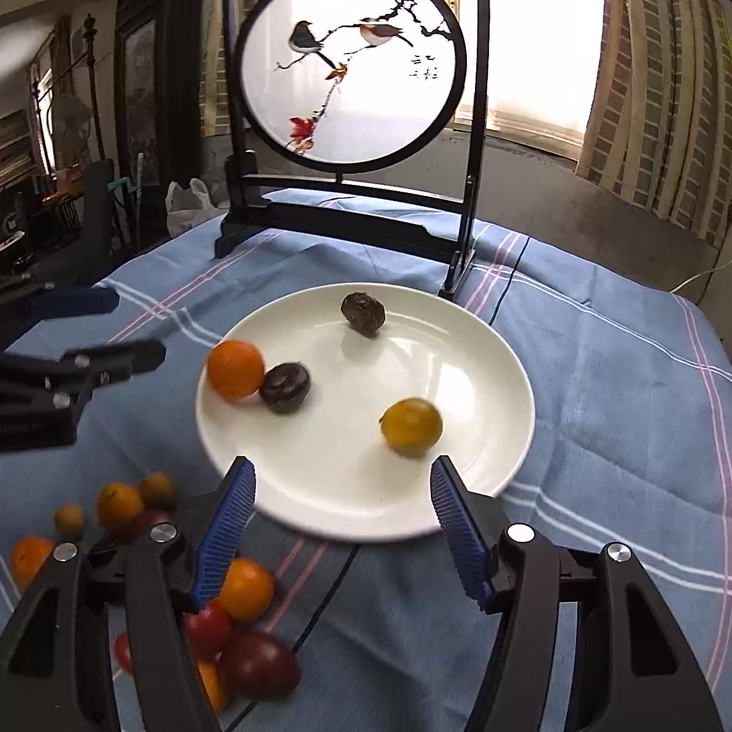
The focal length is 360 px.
Moving your eyes downward from the top of the picture, which do you hit first: the small yellow fruit at (411,427) or the round bird painting?
Answer:
the round bird painting
Reading the picture upward from its lower edge, which comes last, the round bird painting or the small yellow fruit at (411,427)?
Answer:
the round bird painting
